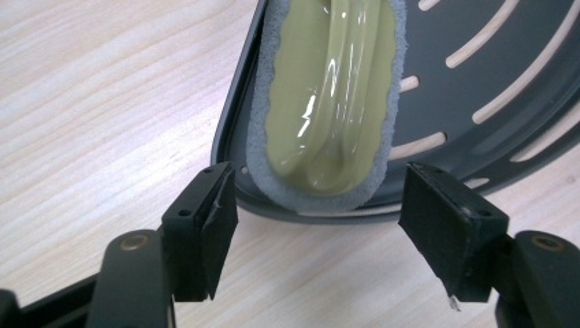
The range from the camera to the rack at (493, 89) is 19.3 cm.
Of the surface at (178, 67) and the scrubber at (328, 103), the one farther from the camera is the surface at (178, 67).
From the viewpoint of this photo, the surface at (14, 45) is 16.9 cm away.
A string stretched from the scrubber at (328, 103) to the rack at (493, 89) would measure 14.7 cm.
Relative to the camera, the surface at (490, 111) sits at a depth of 19.3 cm.
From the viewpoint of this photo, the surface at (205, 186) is 8.4 cm away.
